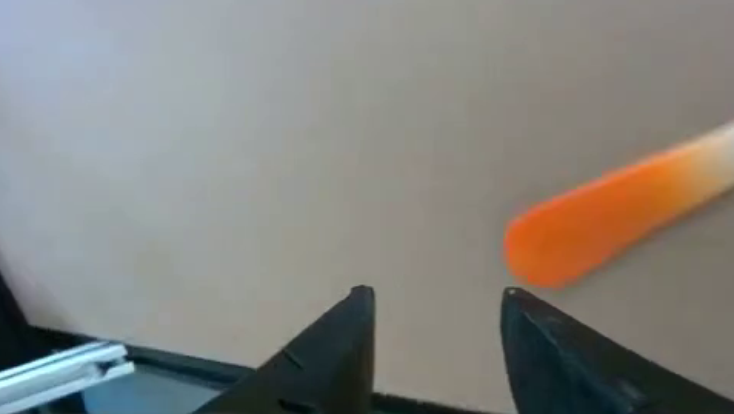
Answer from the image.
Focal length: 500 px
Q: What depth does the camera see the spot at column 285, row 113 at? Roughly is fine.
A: 0.21 meters
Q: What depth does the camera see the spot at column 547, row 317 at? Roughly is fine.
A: 0.09 meters
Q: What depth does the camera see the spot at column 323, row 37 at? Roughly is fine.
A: 0.19 meters
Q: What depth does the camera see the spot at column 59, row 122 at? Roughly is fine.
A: 0.30 meters
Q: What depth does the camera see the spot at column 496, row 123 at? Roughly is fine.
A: 0.17 meters
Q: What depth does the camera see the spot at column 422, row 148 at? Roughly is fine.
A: 0.19 meters
